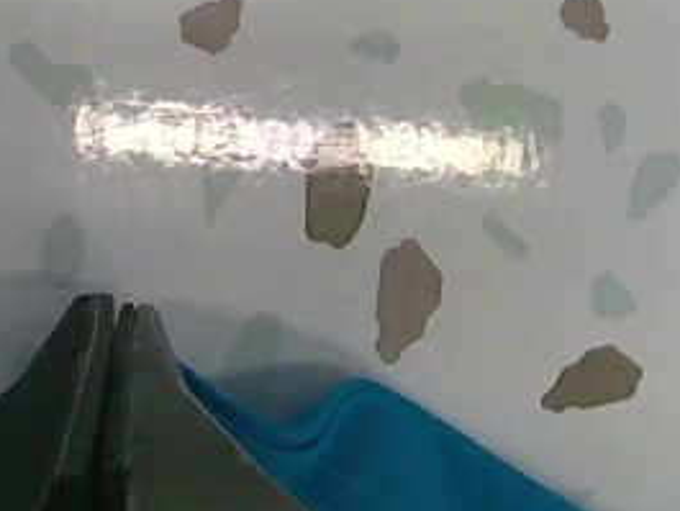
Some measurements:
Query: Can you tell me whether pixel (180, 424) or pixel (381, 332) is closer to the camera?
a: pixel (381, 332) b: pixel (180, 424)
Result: b
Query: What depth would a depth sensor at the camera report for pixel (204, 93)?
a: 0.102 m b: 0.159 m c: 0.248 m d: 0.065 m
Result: b
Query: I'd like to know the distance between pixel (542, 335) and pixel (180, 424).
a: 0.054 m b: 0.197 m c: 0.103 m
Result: c
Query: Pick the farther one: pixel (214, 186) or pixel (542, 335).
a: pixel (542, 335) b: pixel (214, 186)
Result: a
